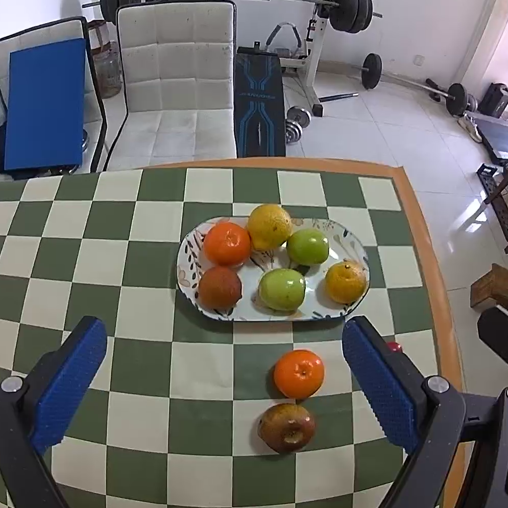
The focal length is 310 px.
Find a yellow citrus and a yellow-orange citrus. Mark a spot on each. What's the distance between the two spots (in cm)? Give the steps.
Yellow citrus: pixel (269, 226), depth ≈ 40.9 cm
Yellow-orange citrus: pixel (346, 282), depth ≈ 37.9 cm
Offset in the image plane ≈ 12.1 cm
Depth offset = 40.9 - 37.9 = 3.0 cm
Straight-line distance = √(offset in the image plane² + depth offset²) = √(12.1² + 3.0²) = 12.5 cm
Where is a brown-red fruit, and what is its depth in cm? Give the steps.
Pixel: (219, 288)
Opposite edges: (220, 266), (220, 311)
Apparent size = 311 - 266 = 45 px
True size ≈ 5.7 cm
Distance = focal length · true size / apparent size = 310 · 5.7 / 45 = 39.3 cm
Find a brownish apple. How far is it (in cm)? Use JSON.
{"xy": [286, 427], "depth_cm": 29.0}
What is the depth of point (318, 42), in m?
1.662
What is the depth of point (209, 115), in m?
1.101
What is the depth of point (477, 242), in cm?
135.8
